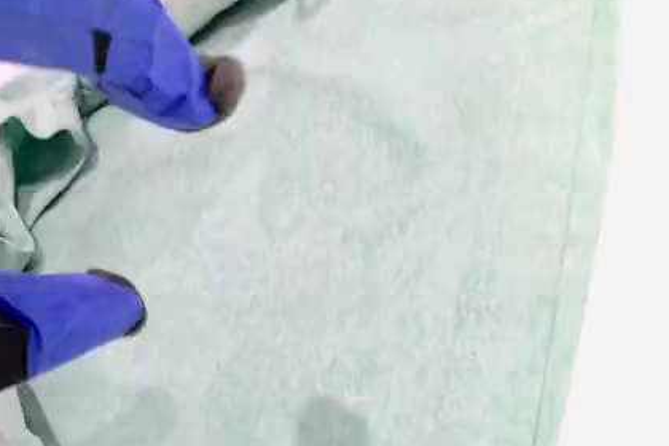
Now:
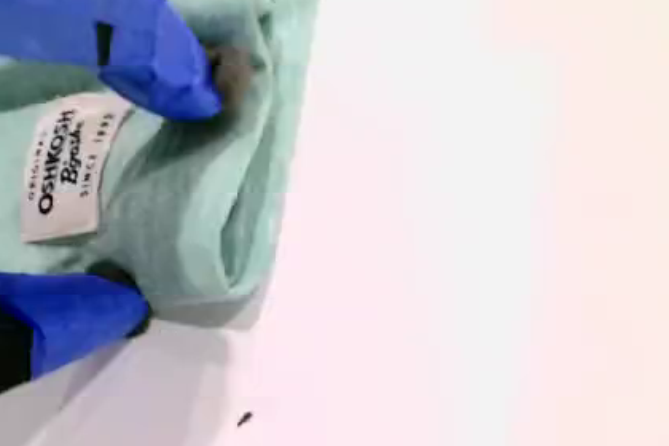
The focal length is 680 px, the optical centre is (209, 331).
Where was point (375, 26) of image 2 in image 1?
out of view
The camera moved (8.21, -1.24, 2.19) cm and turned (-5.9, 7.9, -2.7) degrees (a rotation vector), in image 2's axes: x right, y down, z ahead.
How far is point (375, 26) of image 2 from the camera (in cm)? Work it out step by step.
Same point in image 1: out of view, so can't triangulate
Depth ≈ 12.4 cm
